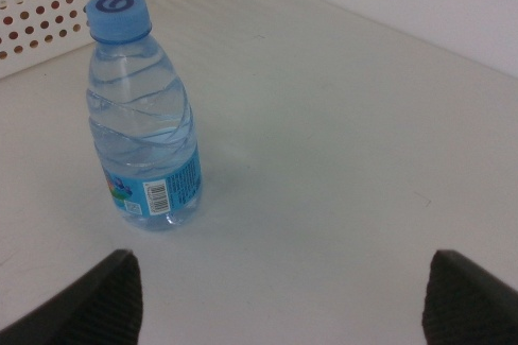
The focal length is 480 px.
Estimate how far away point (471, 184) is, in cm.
39.5
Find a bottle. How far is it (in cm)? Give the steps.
Pixel: (144, 122)
Endpoints: (90, 121), (188, 99)
Size in the image = √((188 − 90)² + (121 − 99)²) = 100 px
True size ≈ 6.0 cm
Distance = focal length × true size / size in the image = 480 × 6.0 / 100 = 28.8 cm
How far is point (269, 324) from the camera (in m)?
0.30
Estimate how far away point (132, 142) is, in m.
0.29
